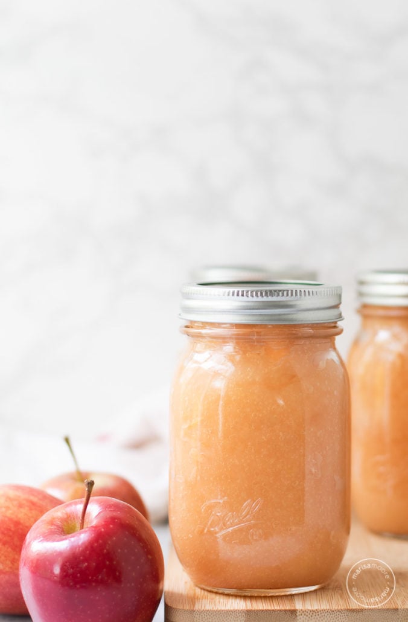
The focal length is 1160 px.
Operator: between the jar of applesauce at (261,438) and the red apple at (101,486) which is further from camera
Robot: red apple
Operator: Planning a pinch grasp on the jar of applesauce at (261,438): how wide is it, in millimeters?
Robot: 81
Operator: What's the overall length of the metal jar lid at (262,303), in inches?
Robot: 2.8
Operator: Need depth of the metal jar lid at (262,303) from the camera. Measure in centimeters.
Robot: 52.1
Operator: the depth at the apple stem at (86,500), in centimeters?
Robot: 51.9
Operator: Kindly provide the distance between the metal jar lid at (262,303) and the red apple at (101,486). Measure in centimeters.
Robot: 14.9
